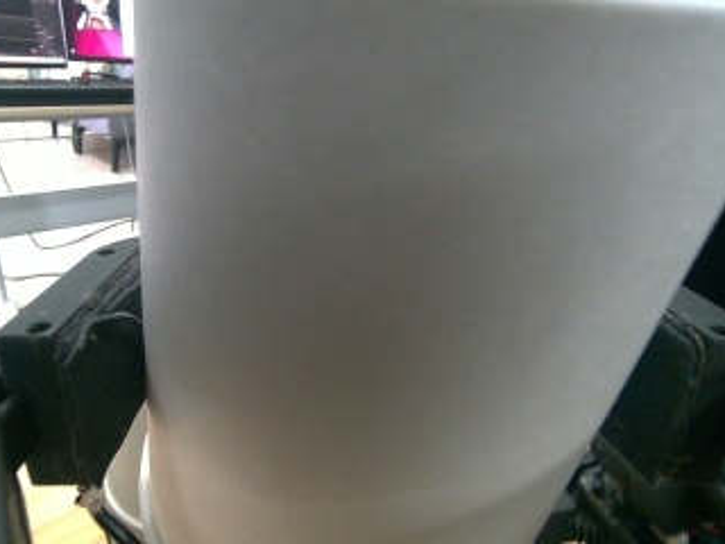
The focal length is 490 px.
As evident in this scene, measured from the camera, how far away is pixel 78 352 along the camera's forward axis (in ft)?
0.218

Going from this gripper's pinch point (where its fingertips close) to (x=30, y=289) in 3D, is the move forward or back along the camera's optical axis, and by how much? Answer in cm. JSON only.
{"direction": "forward", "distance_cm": 163.3}

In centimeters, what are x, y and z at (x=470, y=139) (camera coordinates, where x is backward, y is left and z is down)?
(-4.2, -0.9, -1.1)

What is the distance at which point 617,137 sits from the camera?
0.146 ft

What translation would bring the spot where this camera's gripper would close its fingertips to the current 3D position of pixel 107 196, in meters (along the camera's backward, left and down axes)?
(-1.634, 0.945, -0.283)

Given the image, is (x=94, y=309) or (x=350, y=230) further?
(x=94, y=309)

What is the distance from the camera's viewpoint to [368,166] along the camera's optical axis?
42 millimetres

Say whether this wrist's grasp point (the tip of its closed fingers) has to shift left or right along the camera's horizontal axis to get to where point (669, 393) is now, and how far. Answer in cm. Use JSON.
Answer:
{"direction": "right", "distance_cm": 4.4}

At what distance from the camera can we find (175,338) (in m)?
0.061

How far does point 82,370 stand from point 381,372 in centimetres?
4.5

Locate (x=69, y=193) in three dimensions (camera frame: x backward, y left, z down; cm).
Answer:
(-164.1, 102.9, -27.4)

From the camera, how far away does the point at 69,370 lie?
0.065 metres

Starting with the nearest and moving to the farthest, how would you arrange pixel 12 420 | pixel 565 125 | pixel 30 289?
pixel 565 125, pixel 12 420, pixel 30 289

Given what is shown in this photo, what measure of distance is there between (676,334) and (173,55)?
7.5cm

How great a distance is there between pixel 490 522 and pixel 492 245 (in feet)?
0.148

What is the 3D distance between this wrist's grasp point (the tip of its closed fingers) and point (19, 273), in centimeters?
216.6

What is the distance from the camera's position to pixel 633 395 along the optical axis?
83mm

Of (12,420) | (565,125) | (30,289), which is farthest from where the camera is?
(30,289)

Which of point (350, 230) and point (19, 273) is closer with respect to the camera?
point (350, 230)

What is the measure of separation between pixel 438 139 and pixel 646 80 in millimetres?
18

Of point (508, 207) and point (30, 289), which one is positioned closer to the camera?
point (508, 207)

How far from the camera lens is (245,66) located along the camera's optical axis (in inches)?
1.64

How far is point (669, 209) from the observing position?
0.168 feet

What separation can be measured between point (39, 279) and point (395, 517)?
215.2 centimetres

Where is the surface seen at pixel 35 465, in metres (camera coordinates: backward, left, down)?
(-0.069, 0.049, 0.029)

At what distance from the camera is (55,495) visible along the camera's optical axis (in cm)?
34.2
